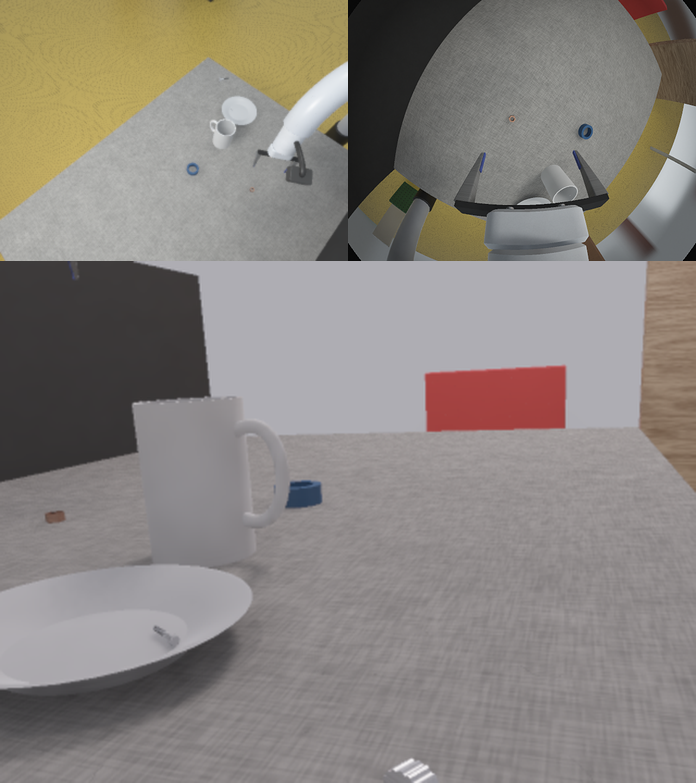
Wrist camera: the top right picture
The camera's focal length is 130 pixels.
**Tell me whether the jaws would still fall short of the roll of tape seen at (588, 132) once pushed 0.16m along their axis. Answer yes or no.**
yes

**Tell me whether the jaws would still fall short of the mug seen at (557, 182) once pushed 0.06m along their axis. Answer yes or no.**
yes

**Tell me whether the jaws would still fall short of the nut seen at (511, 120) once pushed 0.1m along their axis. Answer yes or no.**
yes

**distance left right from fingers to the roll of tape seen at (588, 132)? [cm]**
21.1cm to the right

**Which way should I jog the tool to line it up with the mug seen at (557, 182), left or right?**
right

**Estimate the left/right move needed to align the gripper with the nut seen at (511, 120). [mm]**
32mm to the left

